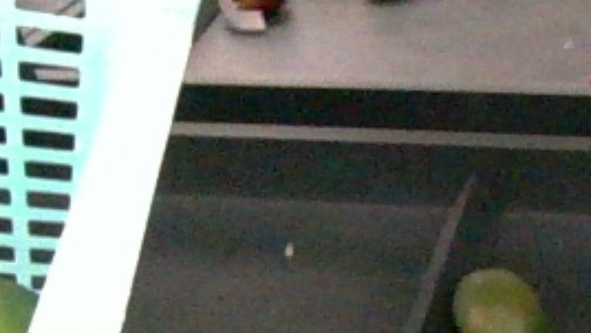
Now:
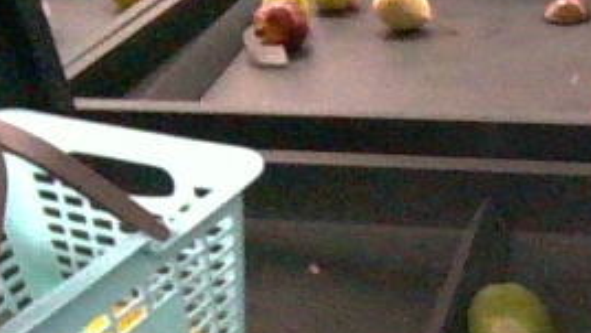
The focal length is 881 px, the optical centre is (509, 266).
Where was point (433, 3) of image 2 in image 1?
out of view
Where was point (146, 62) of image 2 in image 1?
hidden
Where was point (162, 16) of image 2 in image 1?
out of view
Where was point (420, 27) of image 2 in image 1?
out of view
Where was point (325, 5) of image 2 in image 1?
out of view
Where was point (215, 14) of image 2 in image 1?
out of view
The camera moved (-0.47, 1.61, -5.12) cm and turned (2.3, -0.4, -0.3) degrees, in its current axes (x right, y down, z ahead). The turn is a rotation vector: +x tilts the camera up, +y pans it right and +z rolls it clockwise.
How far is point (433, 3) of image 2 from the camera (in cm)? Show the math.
Same point in image 1: out of view, so can't triangulate
Depth by eye ≈ 151.2 cm
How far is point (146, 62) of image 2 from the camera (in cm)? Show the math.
Same point in image 1: hidden, so can't triangulate
Depth by eye ≈ 127.3 cm
